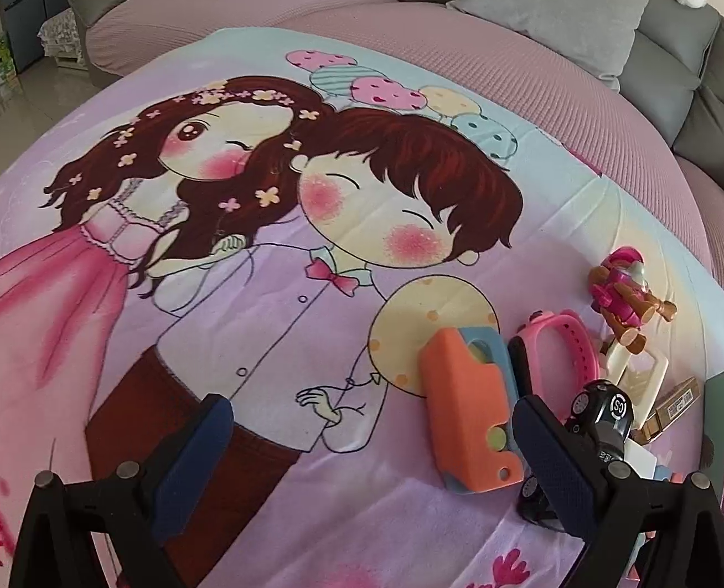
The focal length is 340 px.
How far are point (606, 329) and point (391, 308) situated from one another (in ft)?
0.453

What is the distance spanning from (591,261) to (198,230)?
0.804 ft

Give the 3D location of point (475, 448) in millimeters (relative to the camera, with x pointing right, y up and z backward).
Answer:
(43, -59, -116)

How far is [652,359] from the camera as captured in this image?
0.136 m

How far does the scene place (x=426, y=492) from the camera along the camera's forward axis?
12.0 centimetres

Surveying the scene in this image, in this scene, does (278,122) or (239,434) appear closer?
(239,434)

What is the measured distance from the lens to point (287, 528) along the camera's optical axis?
0.346 feet

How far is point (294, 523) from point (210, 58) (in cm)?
37.2

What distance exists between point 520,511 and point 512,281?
0.393ft

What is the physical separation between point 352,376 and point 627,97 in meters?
0.892

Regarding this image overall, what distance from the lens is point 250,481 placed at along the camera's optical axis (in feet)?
0.369

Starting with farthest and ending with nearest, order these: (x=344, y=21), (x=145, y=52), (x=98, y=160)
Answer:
(x=145, y=52)
(x=344, y=21)
(x=98, y=160)

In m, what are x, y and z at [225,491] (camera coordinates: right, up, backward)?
(-0.054, -0.076, -0.108)

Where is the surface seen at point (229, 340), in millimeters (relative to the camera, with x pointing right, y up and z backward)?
(-58, -20, -140)

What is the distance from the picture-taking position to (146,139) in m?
0.185

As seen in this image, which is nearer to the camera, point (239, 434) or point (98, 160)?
point (239, 434)

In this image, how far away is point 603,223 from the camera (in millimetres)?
218

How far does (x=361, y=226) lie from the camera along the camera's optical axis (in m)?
0.177

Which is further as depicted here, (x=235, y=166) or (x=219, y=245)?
(x=235, y=166)

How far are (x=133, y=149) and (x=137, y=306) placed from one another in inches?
4.95

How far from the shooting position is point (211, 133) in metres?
0.192

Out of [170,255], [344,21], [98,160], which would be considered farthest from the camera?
[344,21]

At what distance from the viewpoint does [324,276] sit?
16.3 cm
